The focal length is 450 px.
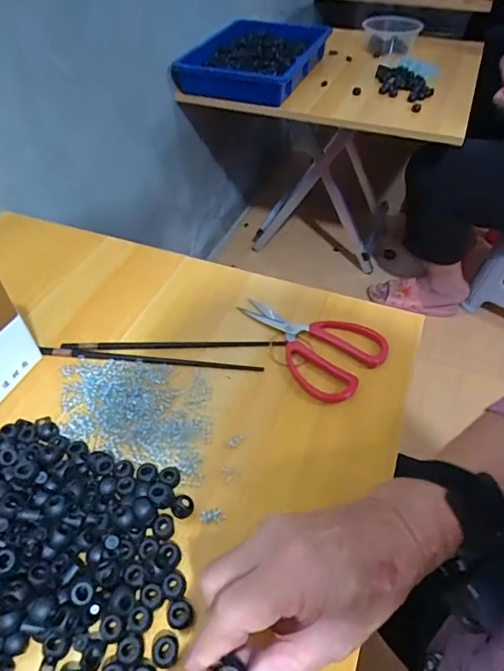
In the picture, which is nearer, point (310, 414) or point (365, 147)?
point (310, 414)

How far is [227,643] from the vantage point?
238 mm

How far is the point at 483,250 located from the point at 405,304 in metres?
0.401

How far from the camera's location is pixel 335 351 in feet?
1.532

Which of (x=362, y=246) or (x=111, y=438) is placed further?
(x=362, y=246)

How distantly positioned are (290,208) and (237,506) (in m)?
1.123

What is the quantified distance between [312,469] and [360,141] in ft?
3.567

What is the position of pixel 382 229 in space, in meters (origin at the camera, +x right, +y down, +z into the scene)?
(0.474, -0.385, 1.613)

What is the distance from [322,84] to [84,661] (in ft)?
3.568

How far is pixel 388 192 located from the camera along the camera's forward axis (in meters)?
1.444

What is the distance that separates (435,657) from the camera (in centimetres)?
36.8

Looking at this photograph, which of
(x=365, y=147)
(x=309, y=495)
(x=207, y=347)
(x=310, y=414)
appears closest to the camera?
(x=309, y=495)

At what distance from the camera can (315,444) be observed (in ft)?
1.302

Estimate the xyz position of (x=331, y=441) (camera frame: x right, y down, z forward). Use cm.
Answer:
(7.2, 9.5, 40.0)

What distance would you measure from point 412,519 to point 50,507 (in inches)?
9.95

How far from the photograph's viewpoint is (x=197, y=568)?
13.05 inches

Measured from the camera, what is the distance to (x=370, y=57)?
3.668 ft

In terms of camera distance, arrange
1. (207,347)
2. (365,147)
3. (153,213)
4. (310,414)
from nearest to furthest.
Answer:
(310,414), (207,347), (153,213), (365,147)

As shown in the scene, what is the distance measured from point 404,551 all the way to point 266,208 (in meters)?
1.604

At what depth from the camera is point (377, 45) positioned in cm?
114.5

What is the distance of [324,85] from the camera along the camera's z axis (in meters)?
0.996

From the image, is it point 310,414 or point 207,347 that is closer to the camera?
point 310,414

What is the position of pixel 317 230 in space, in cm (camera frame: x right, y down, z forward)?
(21.9, -34.8, 148.3)
